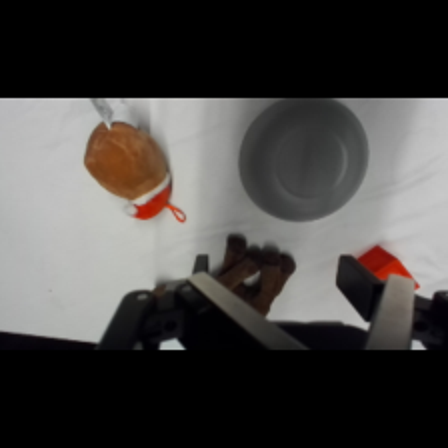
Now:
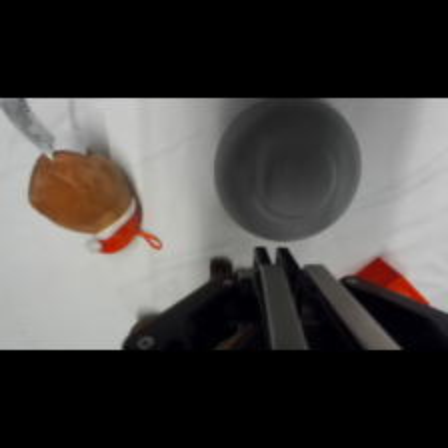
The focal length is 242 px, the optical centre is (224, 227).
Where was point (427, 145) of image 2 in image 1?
[425, 147]
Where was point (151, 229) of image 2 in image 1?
[178, 203]
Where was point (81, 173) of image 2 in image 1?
[132, 142]
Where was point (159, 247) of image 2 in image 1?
[183, 220]
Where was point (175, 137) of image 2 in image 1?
[208, 123]
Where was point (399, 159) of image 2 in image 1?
[400, 157]
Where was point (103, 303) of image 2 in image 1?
[126, 268]
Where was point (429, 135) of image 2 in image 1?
[427, 139]
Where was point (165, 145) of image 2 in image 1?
[199, 129]
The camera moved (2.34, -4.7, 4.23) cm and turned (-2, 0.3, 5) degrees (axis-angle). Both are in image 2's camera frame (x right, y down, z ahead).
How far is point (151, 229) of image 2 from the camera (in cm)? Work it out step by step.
Match in image 1: (178, 203)
Lens distortion: small
Corrected for the turn = (178, 203) rotated by (2, -0.3, -5) degrees = (174, 199)
Shift in y = 199 - 229 = -30 px
Pixels from centre = 199 - 227 = -28 px
Depth = (focal length · move down - pixels from centre · move ahead) / shift = (242 · (-4.7) - (-28) · 4.23) / (-30) = (-1137.4 - (-118.44)) / (-30) = -1018.96 / (-30) = 34.0 cm
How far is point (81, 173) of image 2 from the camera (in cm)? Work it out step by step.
Match in image 1: (132, 142)
Lens distortion: small
Corrected for the turn = (132, 142) rotated by (2, -0.3, -5) degrees = (122, 141)
Shift in x = 122 - 81 = 41 px
Pixels from centre = 122 - 224 = -102 px
Depth = (focal length · move right - pixels from centre · move ahead) / shift = (242 · 2.34 - (-102) · 4.23) / 41 = (566.28 - (-431.46)) / 41 = 997.74 / 41 = 24.3 cm
